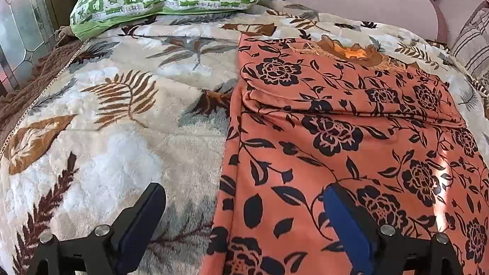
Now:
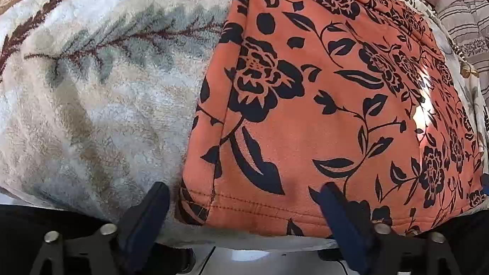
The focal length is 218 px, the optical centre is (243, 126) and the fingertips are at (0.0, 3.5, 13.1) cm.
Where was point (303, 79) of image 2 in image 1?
[285, 272]
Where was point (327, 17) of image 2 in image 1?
[318, 183]
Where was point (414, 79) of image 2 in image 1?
[426, 194]
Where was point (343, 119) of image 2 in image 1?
out of view
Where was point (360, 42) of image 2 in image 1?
[359, 192]
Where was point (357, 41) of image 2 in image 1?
[356, 192]
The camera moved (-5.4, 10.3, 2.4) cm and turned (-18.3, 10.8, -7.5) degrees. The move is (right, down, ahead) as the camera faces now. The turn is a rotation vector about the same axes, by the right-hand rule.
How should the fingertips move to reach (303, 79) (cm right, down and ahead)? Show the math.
Same point in image 1: (285, 272)
Lens distortion: too large to triangulate
Estimated depth ≈ 15.5 cm
Right of the camera ≈ 4.5 cm
Down from the camera ≈ -3.5 cm
From the fingertips = (right, down, depth) − fingertips = (4.5, -3.5, 15.5) − (0.0, 3.5, 13.1) = (4.5, -7.0, 2.4) cm
Between the fingers? no
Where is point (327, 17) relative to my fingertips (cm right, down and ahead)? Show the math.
Same point in image 1: (318, 183)
Lens distortion: too large to triangulate
Estimated depth ≈ 18.4 cm
Right of the camera ≈ 8.3 cm
Down from the camera ≈ -10.7 cm
From the fingertips = (right, down, depth) − fingertips = (8.3, -10.7, 18.4) − (0.0, 3.5, 13.1) = (8.3, -14.2, 5.3) cm
Between the fingers? no
